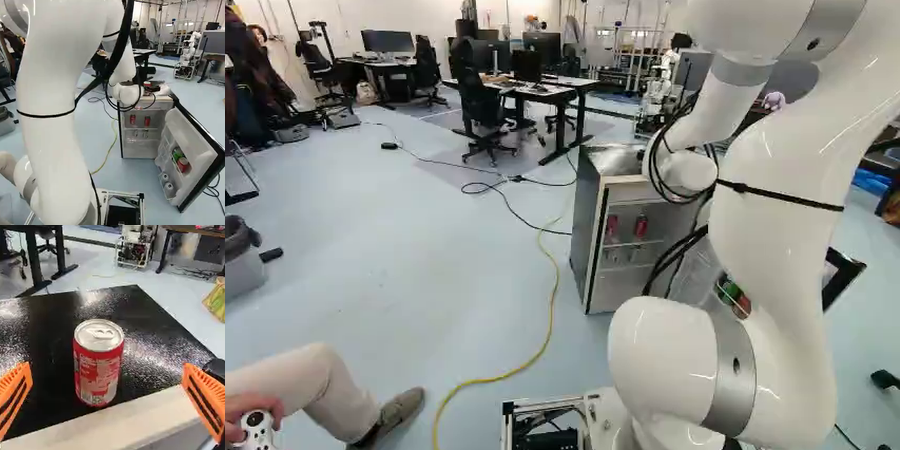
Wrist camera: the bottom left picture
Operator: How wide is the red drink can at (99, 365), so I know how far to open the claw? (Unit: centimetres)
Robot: Roughly 5.2cm.
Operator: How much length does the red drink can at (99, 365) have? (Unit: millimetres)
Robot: It's 114mm long.
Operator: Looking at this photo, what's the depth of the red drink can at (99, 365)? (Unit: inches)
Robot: 7.8in from the camera.
